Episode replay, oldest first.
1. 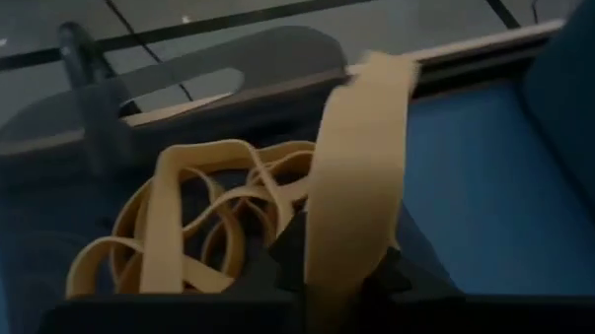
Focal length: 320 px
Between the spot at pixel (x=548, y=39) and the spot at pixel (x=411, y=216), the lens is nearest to the spot at pixel (x=411, y=216).
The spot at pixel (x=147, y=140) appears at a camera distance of 7.0 inches.
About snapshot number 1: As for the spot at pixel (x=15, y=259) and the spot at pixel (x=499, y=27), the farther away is the spot at pixel (x=499, y=27).
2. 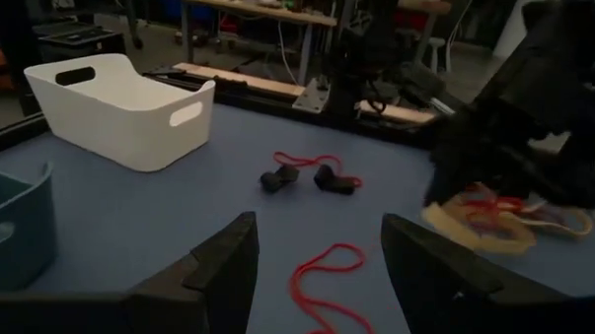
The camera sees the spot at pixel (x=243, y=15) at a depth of 118.4 inches.
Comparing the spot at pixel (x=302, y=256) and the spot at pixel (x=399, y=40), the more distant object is the spot at pixel (x=399, y=40).
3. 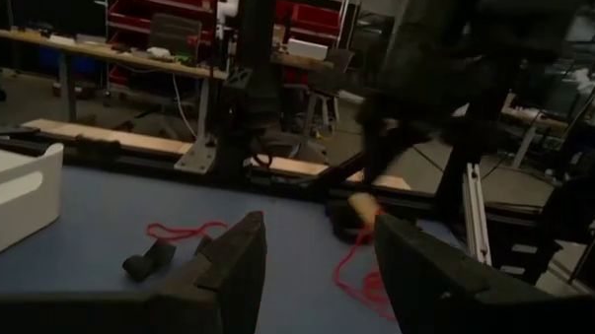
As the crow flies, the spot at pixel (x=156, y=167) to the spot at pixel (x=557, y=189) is 27.3 inches.
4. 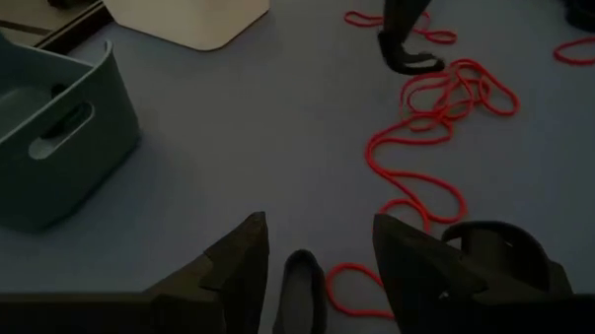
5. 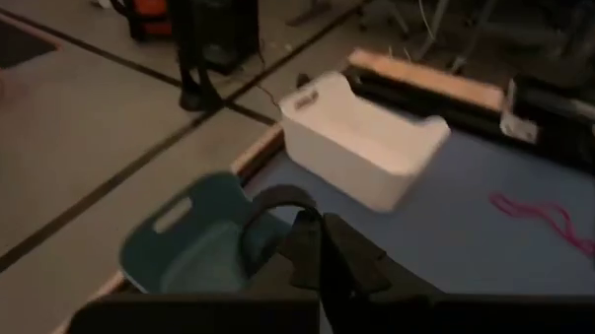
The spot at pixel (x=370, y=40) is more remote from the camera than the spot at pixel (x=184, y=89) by 29.3 inches.
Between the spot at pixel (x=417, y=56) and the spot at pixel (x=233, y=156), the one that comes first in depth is the spot at pixel (x=233, y=156).
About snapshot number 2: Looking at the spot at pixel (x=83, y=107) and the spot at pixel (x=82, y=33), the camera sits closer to the spot at pixel (x=83, y=107).
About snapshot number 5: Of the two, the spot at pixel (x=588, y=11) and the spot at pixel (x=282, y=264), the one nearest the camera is the spot at pixel (x=282, y=264).
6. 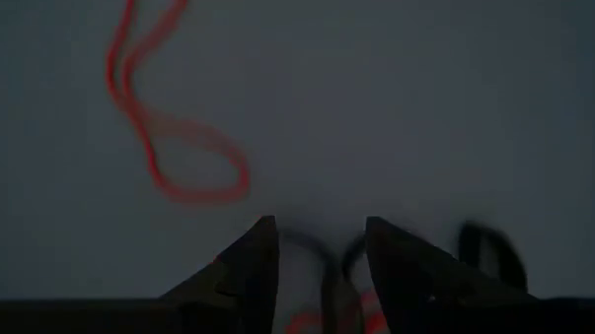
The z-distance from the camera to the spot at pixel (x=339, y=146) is 7.1 inches.
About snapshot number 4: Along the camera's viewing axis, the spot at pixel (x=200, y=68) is 13.1 inches out.
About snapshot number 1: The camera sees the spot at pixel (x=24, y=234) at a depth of 6.4 inches.
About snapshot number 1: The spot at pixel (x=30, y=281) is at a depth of 6.1 inches.
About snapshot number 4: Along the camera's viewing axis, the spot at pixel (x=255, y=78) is 12.4 inches out.
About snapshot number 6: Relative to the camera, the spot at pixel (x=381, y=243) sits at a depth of 3.5 inches.
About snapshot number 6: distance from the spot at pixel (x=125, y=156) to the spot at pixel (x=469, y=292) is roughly 6.5 inches
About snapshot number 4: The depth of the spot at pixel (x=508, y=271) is 6.3 inches.
